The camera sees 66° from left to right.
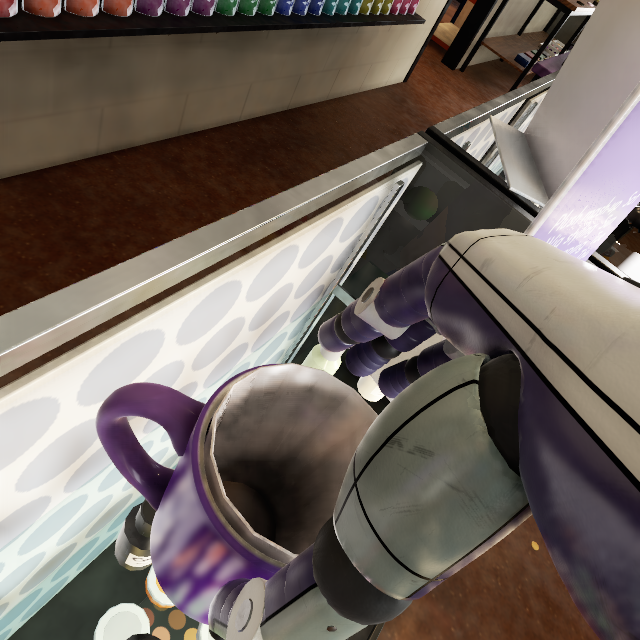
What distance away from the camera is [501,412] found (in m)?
0.077

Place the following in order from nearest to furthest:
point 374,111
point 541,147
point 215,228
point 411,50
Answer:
point 215,228 < point 541,147 < point 374,111 < point 411,50

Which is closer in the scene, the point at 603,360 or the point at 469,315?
the point at 603,360

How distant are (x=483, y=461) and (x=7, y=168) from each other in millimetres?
1888

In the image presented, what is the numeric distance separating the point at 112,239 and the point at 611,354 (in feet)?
5.702

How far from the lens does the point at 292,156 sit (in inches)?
95.68

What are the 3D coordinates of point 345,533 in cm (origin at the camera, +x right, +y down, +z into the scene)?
(0.5, 4.0, 9.3)

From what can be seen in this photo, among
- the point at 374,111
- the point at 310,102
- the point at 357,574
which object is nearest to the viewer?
the point at 357,574

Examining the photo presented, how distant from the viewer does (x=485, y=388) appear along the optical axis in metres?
0.081

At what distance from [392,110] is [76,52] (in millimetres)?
2319

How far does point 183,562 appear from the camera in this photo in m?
0.181

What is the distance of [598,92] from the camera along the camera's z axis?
2.117 ft

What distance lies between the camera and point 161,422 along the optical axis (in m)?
0.176

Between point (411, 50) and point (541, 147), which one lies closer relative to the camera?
point (541, 147)

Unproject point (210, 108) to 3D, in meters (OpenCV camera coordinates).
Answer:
(-0.483, -0.934, 2.181)

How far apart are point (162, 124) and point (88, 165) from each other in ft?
1.233

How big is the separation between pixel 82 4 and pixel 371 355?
54.30 inches

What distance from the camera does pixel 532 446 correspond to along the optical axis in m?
0.068

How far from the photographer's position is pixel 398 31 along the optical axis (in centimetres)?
313.5

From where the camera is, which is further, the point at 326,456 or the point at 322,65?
the point at 322,65

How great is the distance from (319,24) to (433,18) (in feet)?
6.431

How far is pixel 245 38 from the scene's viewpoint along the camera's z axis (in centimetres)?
204.1

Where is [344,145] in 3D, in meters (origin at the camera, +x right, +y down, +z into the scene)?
(0.136, -0.966, 2.737)
